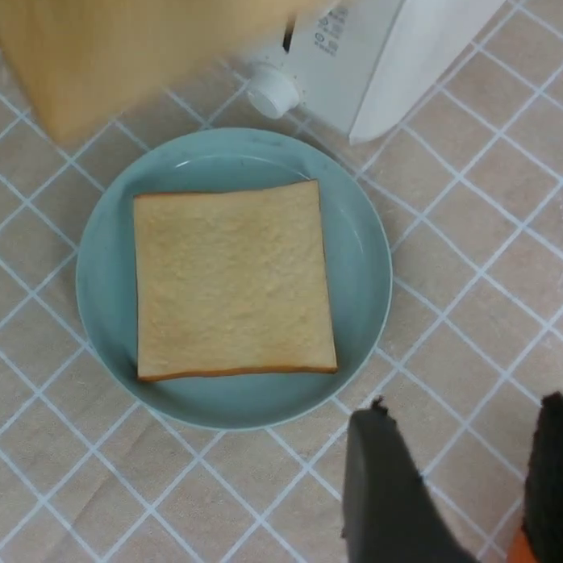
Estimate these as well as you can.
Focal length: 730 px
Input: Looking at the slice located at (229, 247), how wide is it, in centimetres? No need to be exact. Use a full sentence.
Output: For the slice located at (229, 247), the width is 11 centimetres.
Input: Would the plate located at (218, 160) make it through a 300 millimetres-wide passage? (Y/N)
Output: Y
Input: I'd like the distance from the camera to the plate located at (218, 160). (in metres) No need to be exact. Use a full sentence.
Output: Along the camera's viewing axis, the plate located at (218, 160) is 0.47 metres out.
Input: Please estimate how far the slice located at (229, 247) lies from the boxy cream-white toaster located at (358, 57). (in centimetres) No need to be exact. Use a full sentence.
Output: From the slice located at (229, 247) to the boxy cream-white toaster located at (358, 57) it is 12 centimetres.
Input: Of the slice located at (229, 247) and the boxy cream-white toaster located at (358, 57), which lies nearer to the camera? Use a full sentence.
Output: From the camera's viewpoint, the closer of the slice located at (229, 247) and the boxy cream-white toaster located at (358, 57) is the boxy cream-white toaster.
